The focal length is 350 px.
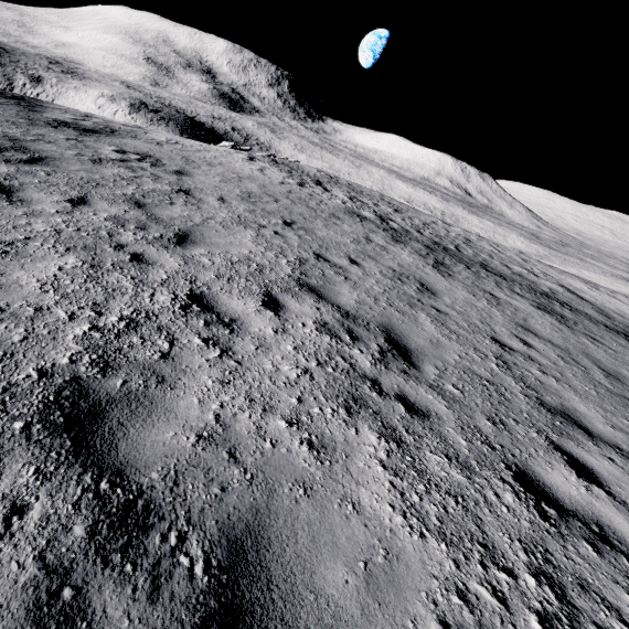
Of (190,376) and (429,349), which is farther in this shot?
(429,349)

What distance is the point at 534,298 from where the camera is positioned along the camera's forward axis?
12444 millimetres

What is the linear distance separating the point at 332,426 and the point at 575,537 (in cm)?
220

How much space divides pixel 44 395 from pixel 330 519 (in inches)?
85.8

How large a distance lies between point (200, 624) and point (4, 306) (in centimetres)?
315

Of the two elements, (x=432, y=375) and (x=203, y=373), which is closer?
(x=203, y=373)

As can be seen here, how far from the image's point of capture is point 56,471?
2043 millimetres

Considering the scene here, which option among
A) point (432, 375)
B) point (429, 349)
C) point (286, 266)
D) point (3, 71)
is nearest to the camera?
point (432, 375)

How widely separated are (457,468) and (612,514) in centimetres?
163

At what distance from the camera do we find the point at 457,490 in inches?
122

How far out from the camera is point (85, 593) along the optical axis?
1622 millimetres

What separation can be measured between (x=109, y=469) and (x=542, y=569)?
3.10m

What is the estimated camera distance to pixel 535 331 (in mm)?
8794

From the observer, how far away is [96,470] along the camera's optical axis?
2136mm

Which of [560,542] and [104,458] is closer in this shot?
[104,458]

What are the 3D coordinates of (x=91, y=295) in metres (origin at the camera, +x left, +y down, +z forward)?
(2.46, -0.22, 3.80)

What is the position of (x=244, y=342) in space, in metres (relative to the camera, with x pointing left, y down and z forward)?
(0.80, 0.31, 3.97)

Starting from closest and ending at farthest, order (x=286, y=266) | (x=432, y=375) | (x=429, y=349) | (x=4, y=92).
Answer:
(x=432, y=375), (x=429, y=349), (x=286, y=266), (x=4, y=92)

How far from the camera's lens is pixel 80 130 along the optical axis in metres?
11.3

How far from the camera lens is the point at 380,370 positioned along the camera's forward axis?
443 cm

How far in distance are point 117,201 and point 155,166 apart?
454 cm

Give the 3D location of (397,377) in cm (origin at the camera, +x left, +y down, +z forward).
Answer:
(-102, 77, 441)

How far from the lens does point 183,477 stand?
91.1 inches
